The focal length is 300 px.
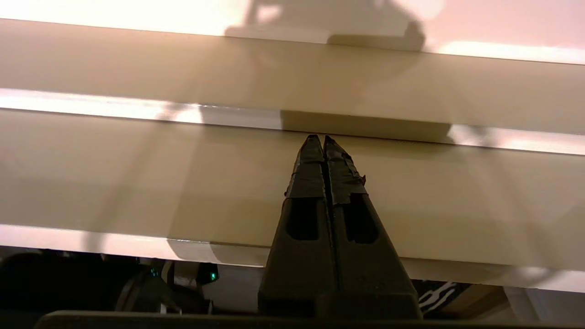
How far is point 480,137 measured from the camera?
182 mm

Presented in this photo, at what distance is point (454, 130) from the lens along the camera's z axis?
181 mm

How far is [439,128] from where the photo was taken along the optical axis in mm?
181

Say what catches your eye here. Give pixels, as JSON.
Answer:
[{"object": "drawer floor", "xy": [160, 182]}]
